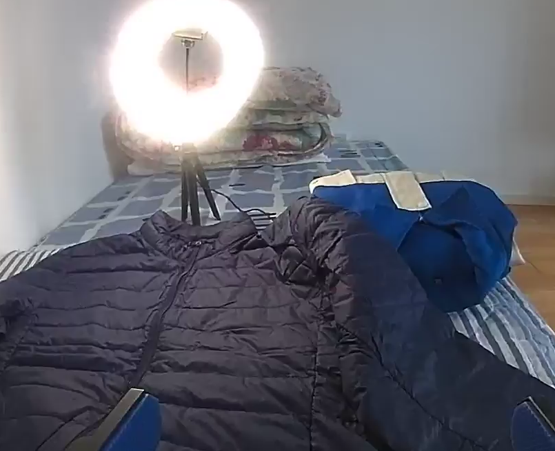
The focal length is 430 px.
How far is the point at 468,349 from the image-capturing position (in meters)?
0.459

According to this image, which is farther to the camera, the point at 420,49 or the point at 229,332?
the point at 420,49

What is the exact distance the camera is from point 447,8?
146.9 cm

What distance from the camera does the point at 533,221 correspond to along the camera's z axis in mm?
1584

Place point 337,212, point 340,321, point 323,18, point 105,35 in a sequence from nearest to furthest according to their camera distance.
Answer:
point 340,321, point 337,212, point 105,35, point 323,18

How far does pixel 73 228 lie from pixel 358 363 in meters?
0.824

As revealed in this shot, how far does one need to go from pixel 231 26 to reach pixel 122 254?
45.1 cm

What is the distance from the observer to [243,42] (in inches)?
28.95

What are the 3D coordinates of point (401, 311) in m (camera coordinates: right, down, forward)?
(0.144, 0.100, 0.475)

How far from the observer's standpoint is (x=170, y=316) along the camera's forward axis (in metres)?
0.555

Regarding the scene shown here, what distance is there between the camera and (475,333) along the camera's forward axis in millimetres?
492

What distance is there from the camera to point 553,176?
1727mm

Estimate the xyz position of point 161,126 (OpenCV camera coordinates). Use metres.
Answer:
(-0.229, -0.195, 0.800)

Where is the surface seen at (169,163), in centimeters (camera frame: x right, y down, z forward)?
(-36.7, -21.2, 140.9)

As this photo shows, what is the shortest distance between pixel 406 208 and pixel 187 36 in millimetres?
502

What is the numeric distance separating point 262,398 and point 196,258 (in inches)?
13.39

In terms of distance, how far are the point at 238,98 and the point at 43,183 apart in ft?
1.802

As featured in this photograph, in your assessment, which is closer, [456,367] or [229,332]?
[456,367]

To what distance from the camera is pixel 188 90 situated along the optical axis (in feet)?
2.564

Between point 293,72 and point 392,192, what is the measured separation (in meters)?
0.803

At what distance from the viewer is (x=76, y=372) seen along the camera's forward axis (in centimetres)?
43.4

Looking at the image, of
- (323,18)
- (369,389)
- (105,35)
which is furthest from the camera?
(323,18)
